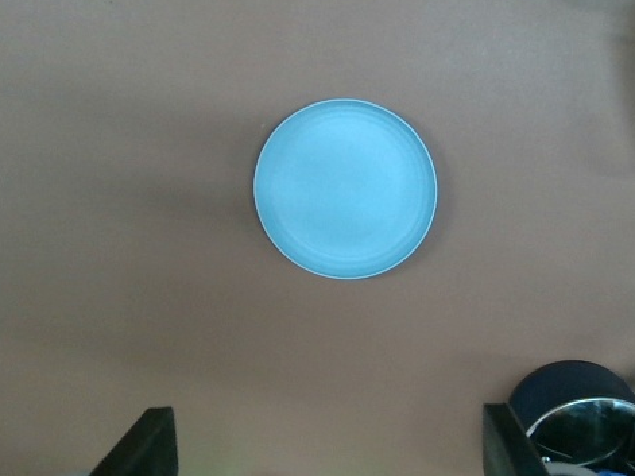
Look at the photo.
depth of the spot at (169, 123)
60.1 centimetres

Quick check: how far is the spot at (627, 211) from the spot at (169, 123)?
52.6 centimetres

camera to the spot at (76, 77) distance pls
60.2 centimetres

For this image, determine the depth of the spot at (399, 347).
63.9 centimetres

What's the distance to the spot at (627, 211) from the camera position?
55.3 centimetres

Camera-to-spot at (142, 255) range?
65.2 centimetres

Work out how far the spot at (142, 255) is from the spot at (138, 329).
10.0 centimetres

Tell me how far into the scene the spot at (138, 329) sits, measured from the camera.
68.2 centimetres

